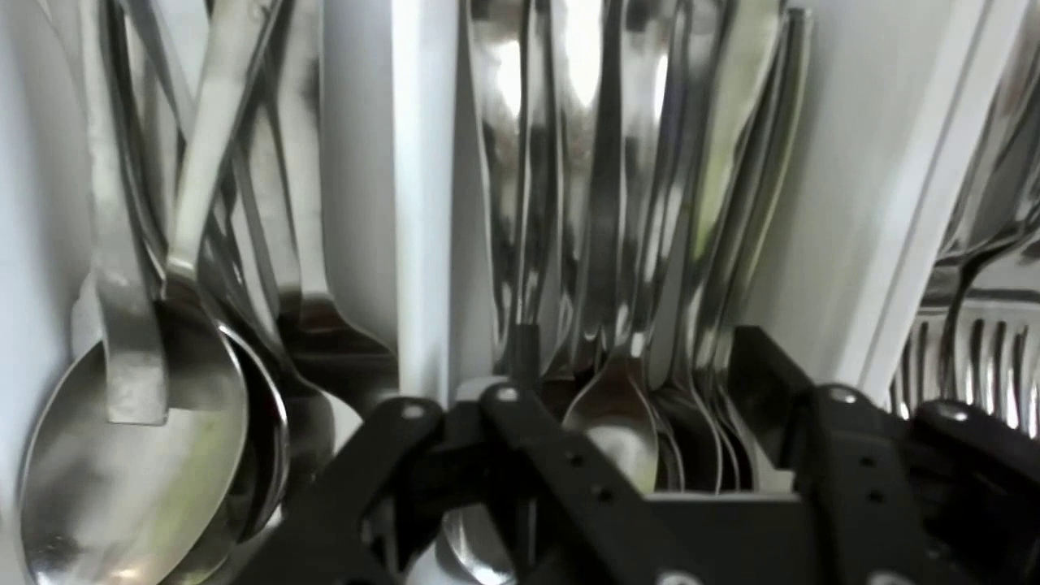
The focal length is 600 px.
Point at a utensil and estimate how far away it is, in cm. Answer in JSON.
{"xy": [341, 358], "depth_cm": 18.8}
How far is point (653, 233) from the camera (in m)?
0.18
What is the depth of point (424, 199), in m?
0.15
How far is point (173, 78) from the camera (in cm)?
15.4
